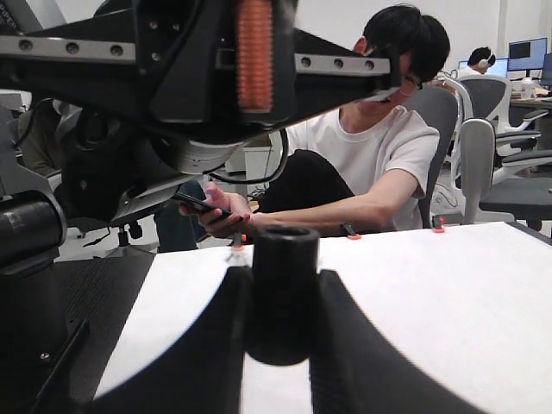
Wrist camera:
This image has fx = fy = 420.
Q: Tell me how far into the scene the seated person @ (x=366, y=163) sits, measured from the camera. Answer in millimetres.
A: Measured from the camera, the seated person @ (x=366, y=163) is 956mm away.
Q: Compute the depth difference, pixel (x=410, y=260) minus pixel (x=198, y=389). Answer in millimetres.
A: Taking pixel (x=198, y=389) as the reference, pixel (x=410, y=260) is farther away by 545mm.
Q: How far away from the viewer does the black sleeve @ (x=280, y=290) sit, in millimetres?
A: Along the camera's viewing axis, the black sleeve @ (x=280, y=290) is 101mm out.
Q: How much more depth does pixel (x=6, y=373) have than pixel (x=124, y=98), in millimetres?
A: Pixel (x=6, y=373) sits deeper in the scene than pixel (x=124, y=98), by 250mm.
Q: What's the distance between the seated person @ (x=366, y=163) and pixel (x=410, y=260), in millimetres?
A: The distance separating the seated person @ (x=366, y=163) and pixel (x=410, y=260) is roughly 383mm.
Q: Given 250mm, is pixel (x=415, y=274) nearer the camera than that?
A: No
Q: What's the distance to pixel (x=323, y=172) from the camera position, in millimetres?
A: The camera is separated from pixel (x=323, y=172) by 898mm.
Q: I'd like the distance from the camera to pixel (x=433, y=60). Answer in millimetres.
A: The distance from the camera to pixel (x=433, y=60) is 759mm.
